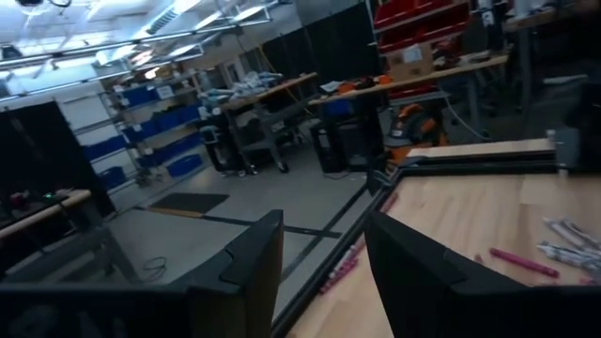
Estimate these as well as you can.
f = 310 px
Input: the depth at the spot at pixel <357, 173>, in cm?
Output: Approximately 310.7 centimetres.
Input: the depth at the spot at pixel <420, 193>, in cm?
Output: Approximately 66.5 centimetres.
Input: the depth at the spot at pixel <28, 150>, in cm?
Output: Approximately 254.0 centimetres.
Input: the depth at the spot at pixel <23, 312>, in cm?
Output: Approximately 3.4 centimetres.
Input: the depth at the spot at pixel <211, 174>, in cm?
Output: Approximately 493.8 centimetres.
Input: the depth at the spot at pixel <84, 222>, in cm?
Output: Approximately 216.9 centimetres.
